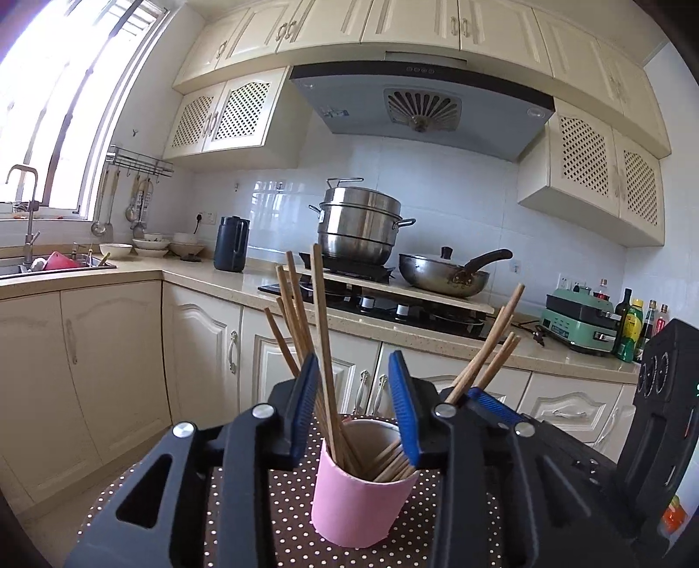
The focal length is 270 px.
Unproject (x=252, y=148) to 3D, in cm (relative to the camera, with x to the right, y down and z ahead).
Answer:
(-42.4, -61.3, 97.8)

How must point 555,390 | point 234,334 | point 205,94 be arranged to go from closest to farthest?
1. point 555,390
2. point 234,334
3. point 205,94

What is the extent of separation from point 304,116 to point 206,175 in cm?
72.1

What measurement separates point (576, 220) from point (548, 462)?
1324mm

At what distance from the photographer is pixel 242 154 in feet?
3.497

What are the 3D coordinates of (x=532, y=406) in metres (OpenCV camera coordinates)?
(0.487, 0.310, 0.554)

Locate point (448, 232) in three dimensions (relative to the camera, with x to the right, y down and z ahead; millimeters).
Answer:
(421, -260, 1098)

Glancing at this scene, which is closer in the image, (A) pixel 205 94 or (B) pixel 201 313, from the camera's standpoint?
(B) pixel 201 313

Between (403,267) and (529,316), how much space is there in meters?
0.689

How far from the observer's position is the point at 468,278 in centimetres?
71.4

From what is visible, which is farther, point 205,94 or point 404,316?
point 205,94

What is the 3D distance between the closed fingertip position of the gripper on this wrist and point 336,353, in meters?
0.553

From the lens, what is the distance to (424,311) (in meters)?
0.854

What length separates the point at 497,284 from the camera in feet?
3.488

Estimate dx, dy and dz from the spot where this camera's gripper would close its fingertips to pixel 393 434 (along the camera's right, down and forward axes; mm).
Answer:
(37, 92, 81)

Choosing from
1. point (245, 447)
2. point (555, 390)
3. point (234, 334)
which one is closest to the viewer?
point (245, 447)

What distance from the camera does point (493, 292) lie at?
107.2 cm

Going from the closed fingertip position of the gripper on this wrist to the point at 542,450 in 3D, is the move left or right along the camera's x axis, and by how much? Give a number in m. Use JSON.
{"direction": "right", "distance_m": 0.058}

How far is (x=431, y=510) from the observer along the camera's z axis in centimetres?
21.4

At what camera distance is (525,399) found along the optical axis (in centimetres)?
55.7

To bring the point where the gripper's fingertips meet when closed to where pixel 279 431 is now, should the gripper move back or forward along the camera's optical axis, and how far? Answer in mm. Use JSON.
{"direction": "back", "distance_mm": 55}

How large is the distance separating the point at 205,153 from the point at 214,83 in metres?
0.452

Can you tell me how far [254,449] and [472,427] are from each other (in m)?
0.066

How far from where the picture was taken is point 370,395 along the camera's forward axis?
0.655 m

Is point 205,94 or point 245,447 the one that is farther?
point 205,94

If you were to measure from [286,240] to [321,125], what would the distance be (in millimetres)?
634

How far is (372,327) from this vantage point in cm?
63.0
